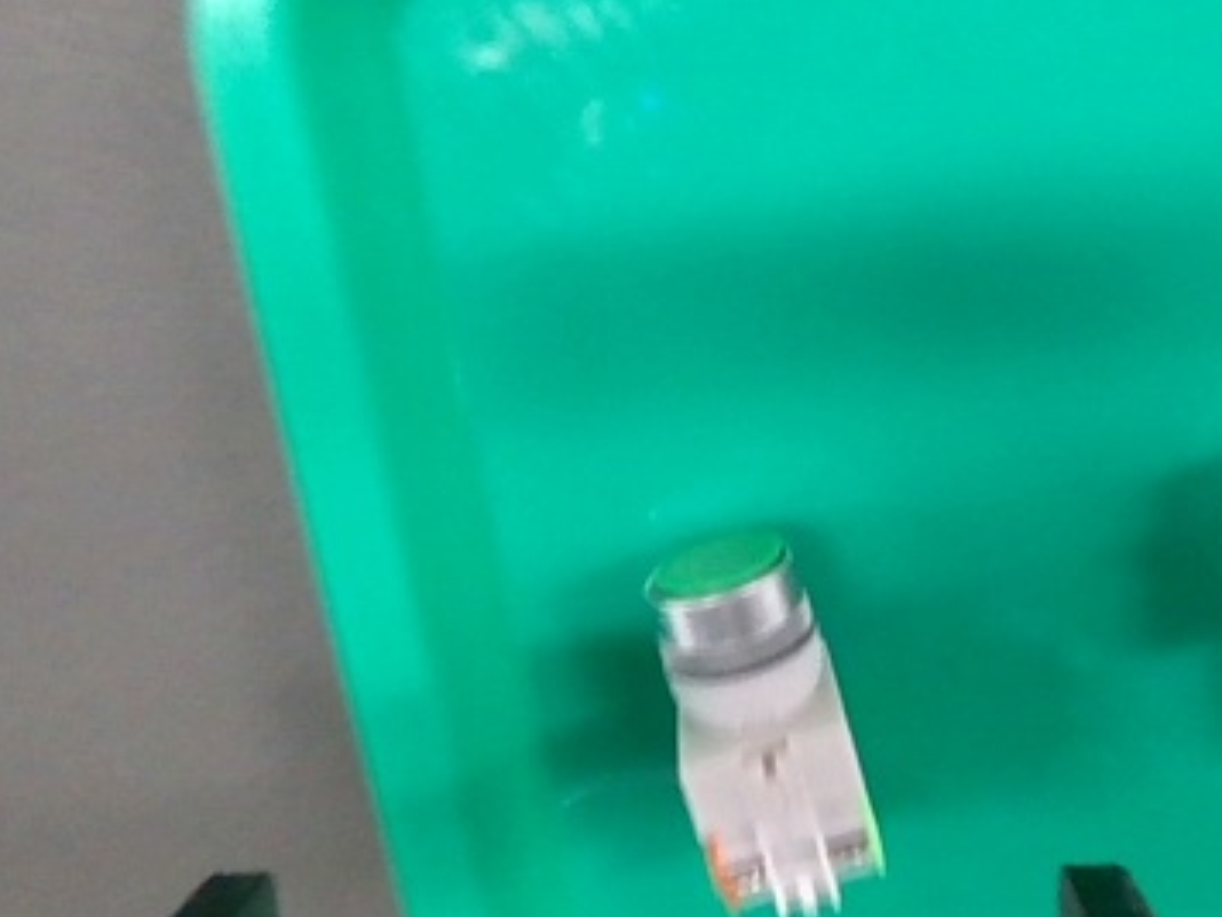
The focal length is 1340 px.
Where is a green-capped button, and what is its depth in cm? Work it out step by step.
Location: (753, 716)
Edge pixels: (704, 549), (812, 915)
Apparent span = sqrt((812 - 704)^2 + (915 - 549)^2) = 382 px
Real span: about 6.7 cm
Distance = focal length * real span / apparent span = 1340 * 6.7 / 382 = 23.5 cm
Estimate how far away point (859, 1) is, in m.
0.225
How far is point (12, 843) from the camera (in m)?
0.261
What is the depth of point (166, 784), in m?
0.259
